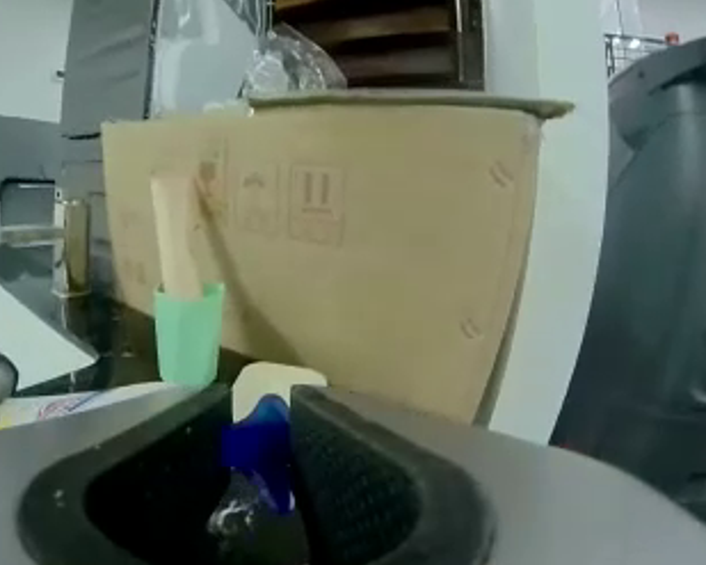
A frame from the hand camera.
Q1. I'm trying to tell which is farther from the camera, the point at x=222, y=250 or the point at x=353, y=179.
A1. The point at x=222, y=250

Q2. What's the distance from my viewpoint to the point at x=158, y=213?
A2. About 287 mm

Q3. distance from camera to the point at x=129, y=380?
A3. About 283 mm

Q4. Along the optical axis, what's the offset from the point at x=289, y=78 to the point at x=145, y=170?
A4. About -74 mm

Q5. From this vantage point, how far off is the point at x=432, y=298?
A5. About 295 mm

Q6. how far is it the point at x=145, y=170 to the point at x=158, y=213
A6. About 113 mm

